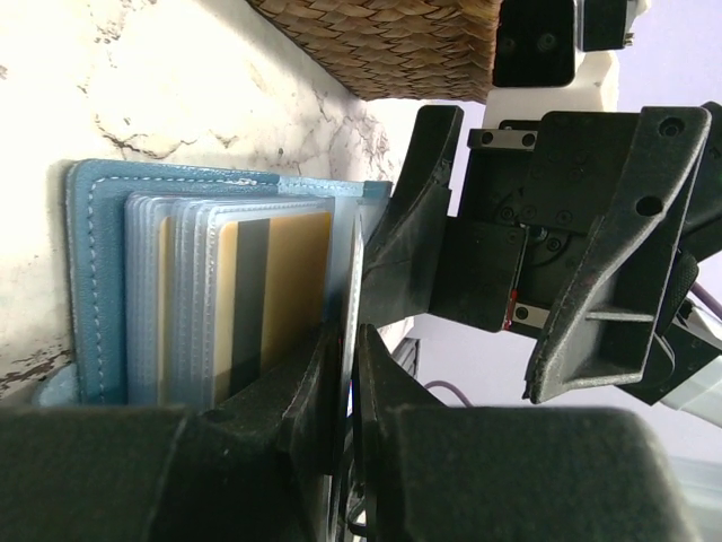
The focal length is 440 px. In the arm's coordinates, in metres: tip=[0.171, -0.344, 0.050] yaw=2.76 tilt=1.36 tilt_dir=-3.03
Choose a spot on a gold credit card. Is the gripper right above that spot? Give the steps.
Gold credit card: at (272, 259)
Going straight down, the gripper lands at: (344, 332)
Gap right in the image ≈ -0.032 m
Gap up in the image ≈ 0.037 m
Image right, in the arm's axes = (cos(yaw), sin(yaw)) = (cos(2.76), sin(2.76)) = (-0.928, 0.372)
Image up, in the arm's axes = (-sin(yaw), cos(yaw)) = (-0.372, -0.928)
Move = gap right × image right + gap up × image up = -0.032 × (-0.928, 0.372) + 0.037 × (-0.372, -0.928) = (0.016, -0.046) m
Target = tip + move = (0.171, -0.344) + (0.016, -0.046) = (0.187, -0.390) m
Length of the move = √(0.016² + (-0.046)²) = 0.049 m
Lined up (within 0.02 m)? 0.049 ≥ 0.02, so no
